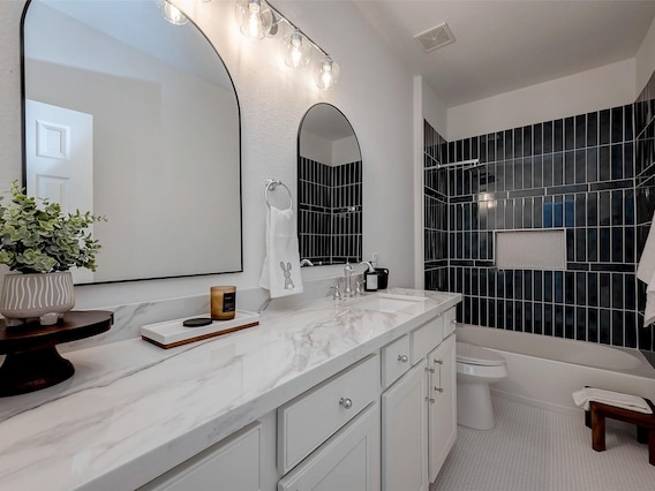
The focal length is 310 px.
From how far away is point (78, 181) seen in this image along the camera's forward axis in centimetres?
81

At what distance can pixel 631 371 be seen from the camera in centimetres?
203

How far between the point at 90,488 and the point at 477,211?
10.8ft

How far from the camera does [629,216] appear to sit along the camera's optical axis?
2401mm

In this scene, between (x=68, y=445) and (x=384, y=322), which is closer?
(x=68, y=445)

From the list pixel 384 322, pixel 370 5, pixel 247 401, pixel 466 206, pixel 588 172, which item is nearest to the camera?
pixel 247 401

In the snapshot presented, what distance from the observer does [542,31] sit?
83.0 inches

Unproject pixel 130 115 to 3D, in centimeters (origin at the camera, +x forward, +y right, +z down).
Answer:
(93, -58, -38)

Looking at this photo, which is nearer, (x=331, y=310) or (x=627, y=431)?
(x=331, y=310)

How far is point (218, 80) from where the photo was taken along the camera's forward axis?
3.78ft

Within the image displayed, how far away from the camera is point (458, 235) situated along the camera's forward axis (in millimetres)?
3177

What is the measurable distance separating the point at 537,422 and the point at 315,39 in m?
2.75

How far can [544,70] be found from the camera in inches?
102

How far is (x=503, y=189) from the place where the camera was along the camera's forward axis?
9.67 ft

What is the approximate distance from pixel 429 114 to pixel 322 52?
1.58 m

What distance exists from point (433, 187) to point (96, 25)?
8.51ft

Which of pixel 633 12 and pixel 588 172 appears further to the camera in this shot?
pixel 588 172

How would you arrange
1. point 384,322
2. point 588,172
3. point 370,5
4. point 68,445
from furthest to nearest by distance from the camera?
point 588,172
point 370,5
point 384,322
point 68,445

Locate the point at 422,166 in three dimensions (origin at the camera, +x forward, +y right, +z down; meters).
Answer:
(2.64, 0.81, -0.67)

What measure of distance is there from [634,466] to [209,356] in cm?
230

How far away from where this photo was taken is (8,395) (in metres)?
0.55

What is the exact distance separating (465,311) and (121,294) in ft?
9.92

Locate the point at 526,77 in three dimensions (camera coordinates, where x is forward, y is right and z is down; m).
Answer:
(2.69, 1.73, -1.46)
